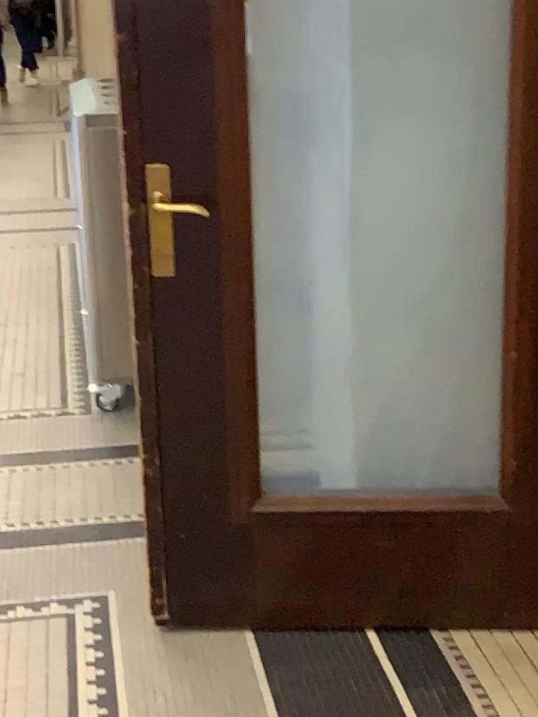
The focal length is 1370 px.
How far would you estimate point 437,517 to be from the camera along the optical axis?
121 inches

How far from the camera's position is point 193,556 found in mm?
3084

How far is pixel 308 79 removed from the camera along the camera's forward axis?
349cm

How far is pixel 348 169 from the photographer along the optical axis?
3074 millimetres

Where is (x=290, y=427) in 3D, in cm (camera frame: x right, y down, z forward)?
(6, 19, 378)

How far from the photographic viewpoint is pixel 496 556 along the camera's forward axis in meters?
3.07

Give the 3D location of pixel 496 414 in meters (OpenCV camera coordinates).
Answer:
(0.52, 0.13, 3.12)

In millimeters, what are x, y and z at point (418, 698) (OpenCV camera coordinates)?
(314, 713, 2867)

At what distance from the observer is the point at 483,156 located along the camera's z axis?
9.93 feet

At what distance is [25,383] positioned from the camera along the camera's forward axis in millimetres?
4900

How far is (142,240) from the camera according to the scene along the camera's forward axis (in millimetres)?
2869

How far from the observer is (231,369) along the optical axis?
2959 mm
